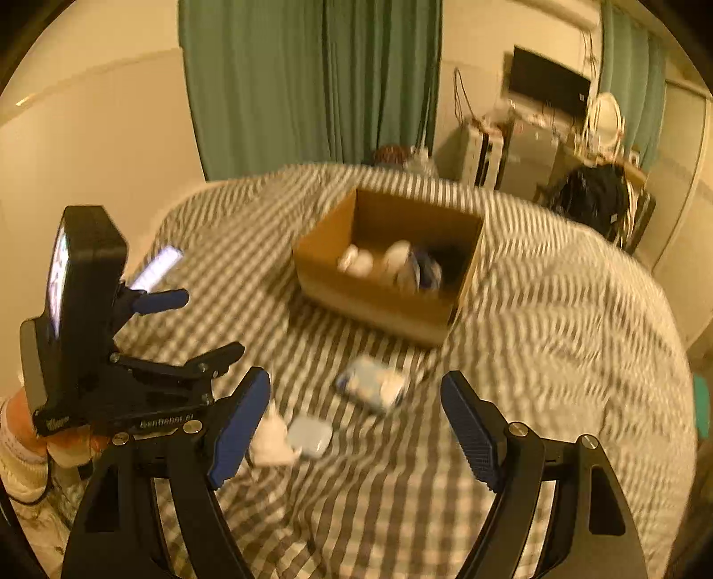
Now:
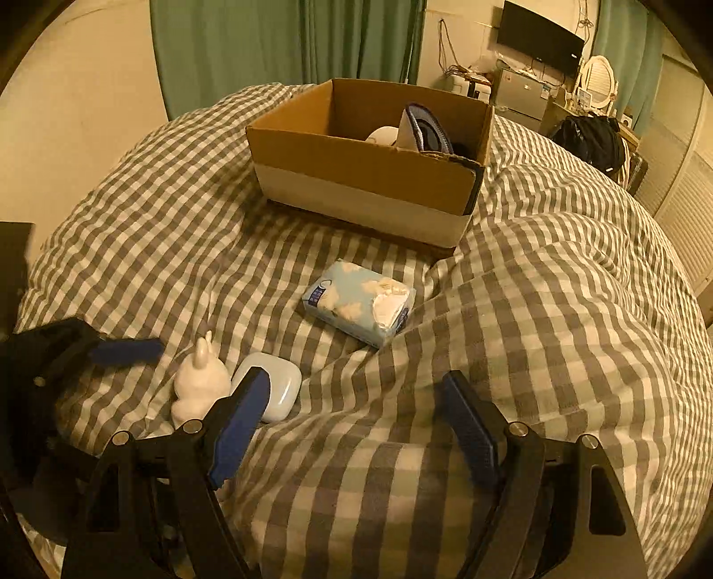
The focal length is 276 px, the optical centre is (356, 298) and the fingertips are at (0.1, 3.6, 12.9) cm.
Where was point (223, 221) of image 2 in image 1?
[275, 317]
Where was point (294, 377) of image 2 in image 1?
[328, 431]
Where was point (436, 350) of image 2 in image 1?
[414, 424]
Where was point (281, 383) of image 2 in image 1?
[319, 434]
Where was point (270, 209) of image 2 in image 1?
[308, 302]
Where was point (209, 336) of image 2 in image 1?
[273, 402]
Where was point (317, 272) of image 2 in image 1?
[344, 359]
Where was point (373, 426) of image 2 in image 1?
[376, 464]
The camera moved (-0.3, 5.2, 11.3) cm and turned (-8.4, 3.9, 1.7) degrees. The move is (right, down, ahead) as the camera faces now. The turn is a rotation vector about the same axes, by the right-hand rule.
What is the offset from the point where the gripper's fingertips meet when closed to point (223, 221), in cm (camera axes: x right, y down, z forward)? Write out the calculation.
In image 1: (275, 317)
Lens distortion: too large to triangulate
Estimated depth ~ 24.2 cm
Right of the camera ~ -13.1 cm
Down from the camera ~ -7.7 cm
Offset = (right, down, depth) - fingertips = (-13.1, -7.7, 24.2) - (0.1, 3.6, 12.9) = (-13.2, -11.3, 11.3) cm
Between the fingers? no
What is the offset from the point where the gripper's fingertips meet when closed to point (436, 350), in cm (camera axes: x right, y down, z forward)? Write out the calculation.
In image 1: (414, 424)
Lens distortion: too large to triangulate
Estimated depth ~ 13.8 cm
Right of the camera ~ 4.2 cm
Down from the camera ~ 2.7 cm
Offset = (right, down, depth) - fingertips = (4.2, 2.7, 13.8) - (0.1, 3.6, 12.9) = (4.1, -0.9, 0.9) cm
Between the fingers? maybe
